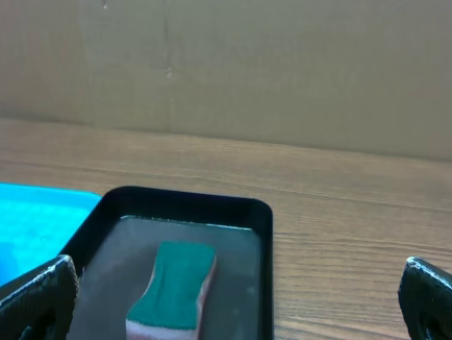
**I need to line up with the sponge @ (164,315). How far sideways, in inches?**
left 2.2 inches

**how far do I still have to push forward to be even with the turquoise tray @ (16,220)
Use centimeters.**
around 24.0 centimeters

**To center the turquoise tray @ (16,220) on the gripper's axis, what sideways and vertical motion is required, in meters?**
left 0.252 meters and down 0.159 meters

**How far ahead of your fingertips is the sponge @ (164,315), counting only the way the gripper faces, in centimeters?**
around 10.7 centimeters

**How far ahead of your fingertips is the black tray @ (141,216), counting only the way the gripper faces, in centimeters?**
around 25.9 centimeters

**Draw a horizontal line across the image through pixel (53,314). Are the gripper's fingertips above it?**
yes

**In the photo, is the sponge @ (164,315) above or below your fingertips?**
below

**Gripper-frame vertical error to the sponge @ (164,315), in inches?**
down 5.8 inches

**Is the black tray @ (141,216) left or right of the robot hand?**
left

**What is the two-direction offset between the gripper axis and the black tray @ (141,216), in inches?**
left 4.5 inches and down 6.5 inches

